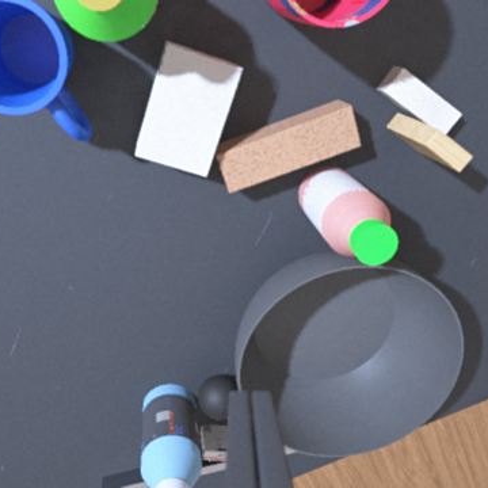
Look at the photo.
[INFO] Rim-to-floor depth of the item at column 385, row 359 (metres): 0.079
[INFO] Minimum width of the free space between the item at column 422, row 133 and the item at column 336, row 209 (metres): 0.050
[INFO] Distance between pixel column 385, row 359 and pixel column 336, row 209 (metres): 0.223
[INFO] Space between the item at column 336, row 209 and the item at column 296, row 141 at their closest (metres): 0.018
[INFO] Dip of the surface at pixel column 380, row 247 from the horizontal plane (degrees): 0
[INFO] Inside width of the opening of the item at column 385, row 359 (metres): 0.192
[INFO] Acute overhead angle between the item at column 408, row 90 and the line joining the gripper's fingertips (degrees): 34
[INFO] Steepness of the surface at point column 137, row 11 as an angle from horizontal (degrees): 56
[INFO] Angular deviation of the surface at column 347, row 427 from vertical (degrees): 10
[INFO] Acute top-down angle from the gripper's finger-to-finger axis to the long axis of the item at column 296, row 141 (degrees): 19
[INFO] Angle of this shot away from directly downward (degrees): 24
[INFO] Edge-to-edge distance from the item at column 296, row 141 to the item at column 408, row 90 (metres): 0.033
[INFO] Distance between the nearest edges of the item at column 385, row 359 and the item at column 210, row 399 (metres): 0.017
